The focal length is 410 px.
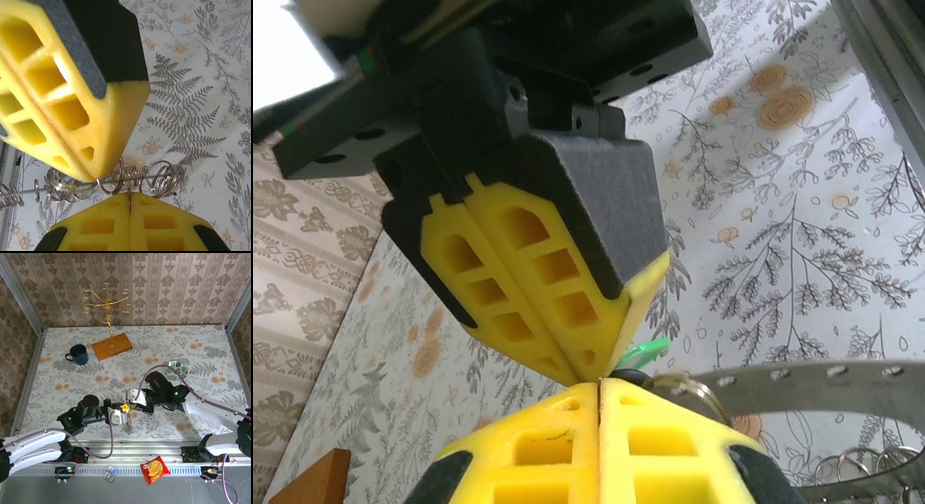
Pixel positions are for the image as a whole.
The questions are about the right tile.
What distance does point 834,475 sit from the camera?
17.6cm

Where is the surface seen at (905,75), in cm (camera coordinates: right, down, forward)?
(19.4, -10.9, 25.1)

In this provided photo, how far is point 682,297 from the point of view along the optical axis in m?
0.270

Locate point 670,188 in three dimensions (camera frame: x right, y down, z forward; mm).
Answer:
(62, -51, 326)

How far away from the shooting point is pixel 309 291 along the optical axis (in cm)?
61.4

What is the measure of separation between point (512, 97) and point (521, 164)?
1.3cm

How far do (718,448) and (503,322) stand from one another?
2.44 inches

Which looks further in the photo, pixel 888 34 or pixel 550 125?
pixel 888 34

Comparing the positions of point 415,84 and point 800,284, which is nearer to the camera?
point 415,84

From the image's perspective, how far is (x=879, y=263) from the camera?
206 millimetres

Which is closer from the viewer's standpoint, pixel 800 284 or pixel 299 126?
pixel 299 126

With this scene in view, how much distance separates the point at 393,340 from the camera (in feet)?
1.602

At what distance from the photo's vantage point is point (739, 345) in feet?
0.754

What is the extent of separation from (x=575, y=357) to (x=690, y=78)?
35.0 cm

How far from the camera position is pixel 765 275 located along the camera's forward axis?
0.241 m

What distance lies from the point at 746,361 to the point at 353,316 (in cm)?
58.3

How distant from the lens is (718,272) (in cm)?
26.2
